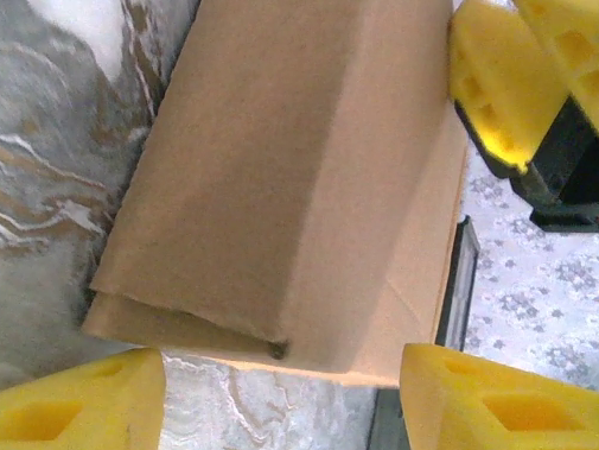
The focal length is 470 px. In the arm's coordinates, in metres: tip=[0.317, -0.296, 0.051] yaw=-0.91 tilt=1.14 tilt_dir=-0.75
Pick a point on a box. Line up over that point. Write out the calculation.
Box: pixel (284, 230)
Where the gripper would land: (279, 370)
Offset right in the image ≈ 0.002 m
Offset up in the image ≈ 0.029 m
Image right, in the arm's axes = (cos(yaw), sin(yaw)) = (cos(-0.91), sin(-0.91)) = (0.614, -0.790)
Image up, in the arm's axes = (-sin(yaw), cos(yaw)) = (0.790, 0.614)
Move = offset right × image right + offset up × image up = 0.002 × (0.614, -0.790) + 0.029 × (0.790, 0.614) = (0.024, 0.016) m
Goal = tip + move = (0.317, -0.296) + (0.024, 0.016) = (0.341, -0.280) m
Distance to move = √(0.024² + 0.016²) = 0.029 m
Lined up before the move (within 0.02 m)? 0.029 ≥ 0.02, so no
